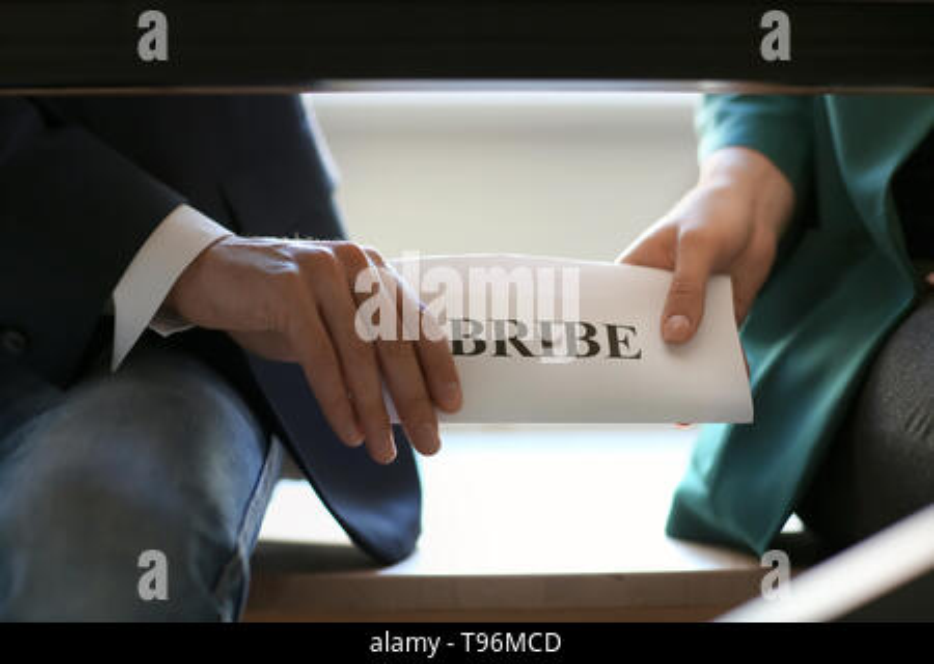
est. distance the white envelope near (567, 360) to the white shirt cuff near (158, 277):
9 inches.
